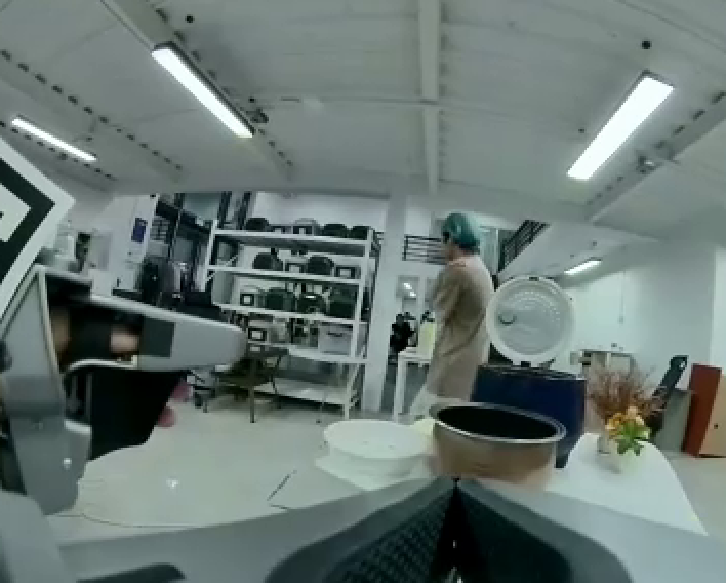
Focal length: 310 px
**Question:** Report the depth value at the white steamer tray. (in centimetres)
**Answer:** 67 centimetres

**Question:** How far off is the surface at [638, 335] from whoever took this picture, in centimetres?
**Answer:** 314 centimetres

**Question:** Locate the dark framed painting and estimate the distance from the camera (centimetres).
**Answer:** I can't spot any dark framed painting.

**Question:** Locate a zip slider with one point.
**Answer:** There isn't a zip slider in this view.

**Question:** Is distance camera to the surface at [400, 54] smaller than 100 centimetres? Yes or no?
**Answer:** No

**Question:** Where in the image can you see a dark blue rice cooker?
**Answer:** [536, 391]

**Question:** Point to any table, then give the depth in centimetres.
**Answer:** [667, 493], 33 centimetres

